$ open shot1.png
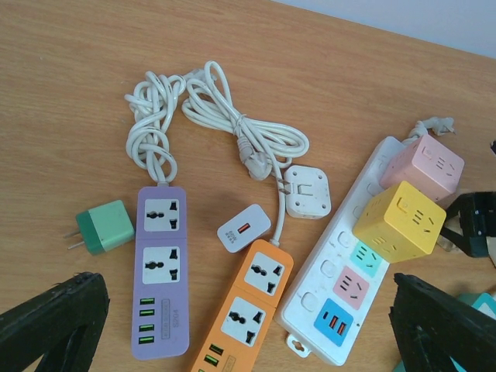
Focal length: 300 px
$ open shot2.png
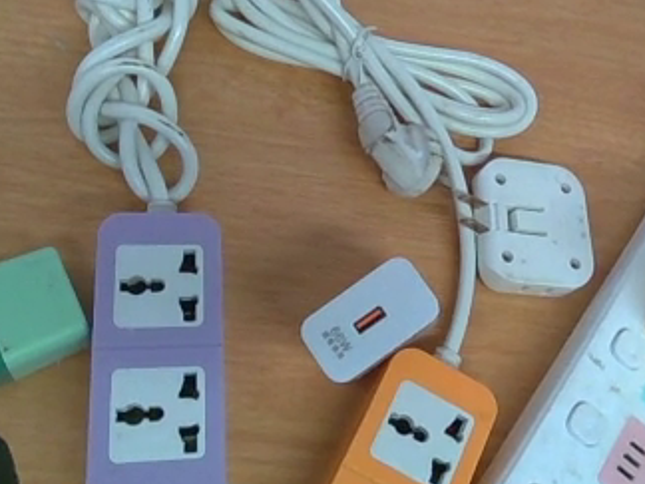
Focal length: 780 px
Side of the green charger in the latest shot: left.
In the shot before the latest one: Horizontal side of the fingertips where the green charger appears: left
